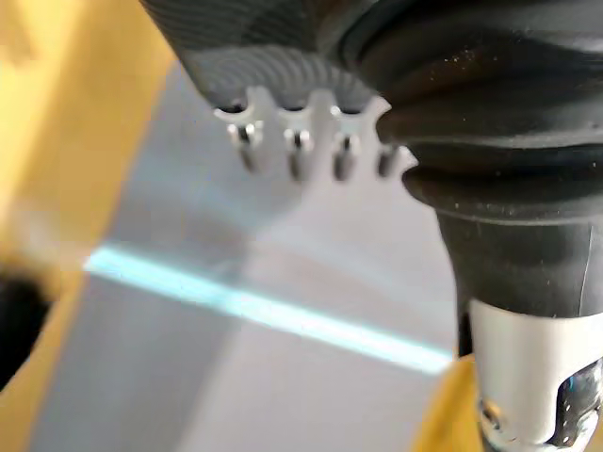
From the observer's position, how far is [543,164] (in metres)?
0.07

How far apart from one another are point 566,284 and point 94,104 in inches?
14.63

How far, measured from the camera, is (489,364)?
126mm

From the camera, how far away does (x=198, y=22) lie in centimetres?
7.1

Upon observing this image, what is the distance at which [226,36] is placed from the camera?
7.2cm

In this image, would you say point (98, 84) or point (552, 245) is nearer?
point (552, 245)

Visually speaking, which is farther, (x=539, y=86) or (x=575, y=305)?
(x=575, y=305)

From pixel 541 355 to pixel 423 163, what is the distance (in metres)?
0.08

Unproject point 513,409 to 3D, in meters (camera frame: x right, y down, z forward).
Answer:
(0.092, 0.079, 0.129)

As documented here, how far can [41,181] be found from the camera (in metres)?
0.24

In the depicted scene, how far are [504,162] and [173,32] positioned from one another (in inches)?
3.61

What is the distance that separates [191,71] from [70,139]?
9.85 inches

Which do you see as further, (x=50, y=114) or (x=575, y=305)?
(x=50, y=114)

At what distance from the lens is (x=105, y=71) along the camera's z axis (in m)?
0.27

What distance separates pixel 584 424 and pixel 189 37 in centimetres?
20.6

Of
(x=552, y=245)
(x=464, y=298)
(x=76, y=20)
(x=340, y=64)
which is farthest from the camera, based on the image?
(x=76, y=20)

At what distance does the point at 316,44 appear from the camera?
0.07 m

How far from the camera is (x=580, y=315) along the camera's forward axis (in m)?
0.10

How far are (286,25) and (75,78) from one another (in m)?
0.27

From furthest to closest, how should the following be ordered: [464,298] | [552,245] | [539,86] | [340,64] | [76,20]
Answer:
[76,20] → [464,298] → [552,245] → [340,64] → [539,86]

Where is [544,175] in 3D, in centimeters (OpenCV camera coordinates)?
(5.9, -1.5, 7.1)

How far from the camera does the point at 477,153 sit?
7.5 cm

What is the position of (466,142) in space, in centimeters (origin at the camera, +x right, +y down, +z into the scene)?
(3.5, -2.1, 6.4)
